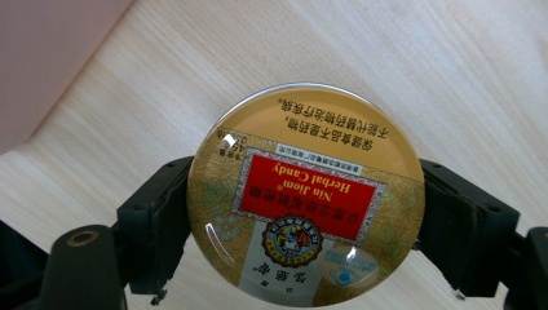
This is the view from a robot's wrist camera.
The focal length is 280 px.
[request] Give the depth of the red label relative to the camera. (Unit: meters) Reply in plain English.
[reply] The red label sits 0.069 meters from the camera.
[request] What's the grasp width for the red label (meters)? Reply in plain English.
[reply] Edge to edge, the red label spans 0.012 meters.
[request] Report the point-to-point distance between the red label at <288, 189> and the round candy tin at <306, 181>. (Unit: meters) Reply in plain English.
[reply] From the red label at <288, 189> to the round candy tin at <306, 181> it is 0.005 meters.
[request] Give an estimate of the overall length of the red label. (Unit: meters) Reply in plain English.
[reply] The object referred to as the red label is roughly 0.031 meters long.
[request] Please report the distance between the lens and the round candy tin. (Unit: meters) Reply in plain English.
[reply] The distance from the camera to the round candy tin is 0.068 meters.
